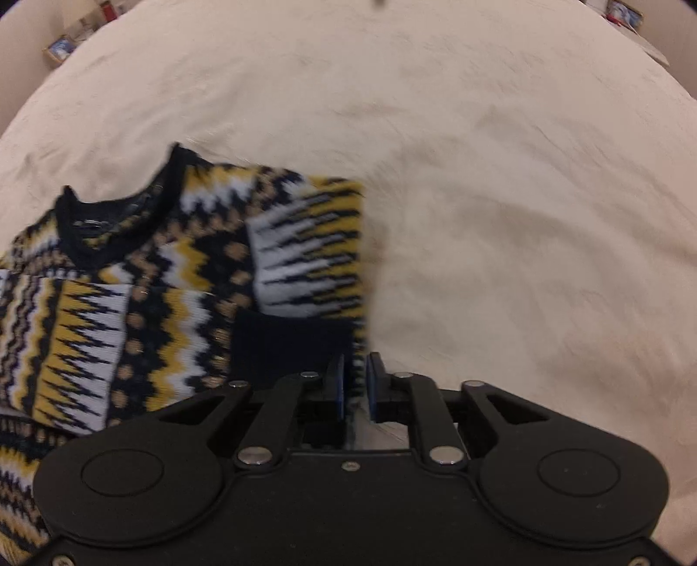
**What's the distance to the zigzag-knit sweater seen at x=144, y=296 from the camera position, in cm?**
18.2 centimeters

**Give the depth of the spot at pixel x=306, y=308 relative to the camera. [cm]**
17.3 centimeters

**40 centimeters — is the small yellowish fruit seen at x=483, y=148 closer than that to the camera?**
No small yellowish fruit in view, so I can't say.

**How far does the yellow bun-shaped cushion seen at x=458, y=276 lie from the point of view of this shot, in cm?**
There isn't a yellow bun-shaped cushion in this view.

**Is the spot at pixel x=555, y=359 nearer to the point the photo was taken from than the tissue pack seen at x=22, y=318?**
I can't see the tissue pack here.

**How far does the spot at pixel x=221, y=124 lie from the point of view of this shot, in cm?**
25.2 centimeters

